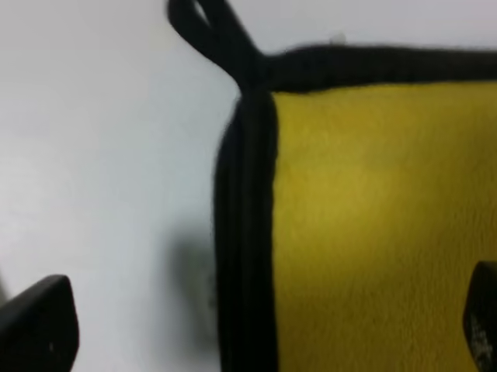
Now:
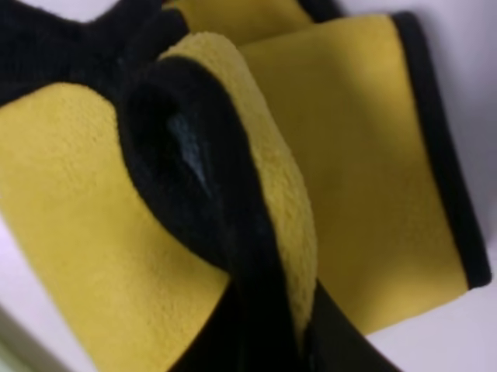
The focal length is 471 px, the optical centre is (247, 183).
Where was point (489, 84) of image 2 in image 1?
out of view
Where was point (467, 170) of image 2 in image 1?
out of view
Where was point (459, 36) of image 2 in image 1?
out of view
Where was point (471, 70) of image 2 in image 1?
out of view
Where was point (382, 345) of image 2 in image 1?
out of view
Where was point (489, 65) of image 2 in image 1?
out of view
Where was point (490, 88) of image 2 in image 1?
out of view
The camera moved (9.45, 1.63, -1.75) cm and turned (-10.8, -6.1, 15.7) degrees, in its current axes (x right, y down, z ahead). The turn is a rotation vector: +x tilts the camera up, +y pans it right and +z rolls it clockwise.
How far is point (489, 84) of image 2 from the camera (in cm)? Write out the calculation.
Match in image 1: out of view, so can't triangulate
Depth: about 19.7 cm
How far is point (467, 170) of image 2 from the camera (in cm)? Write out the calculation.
Match in image 1: out of view, so can't triangulate
Depth: about 20.1 cm
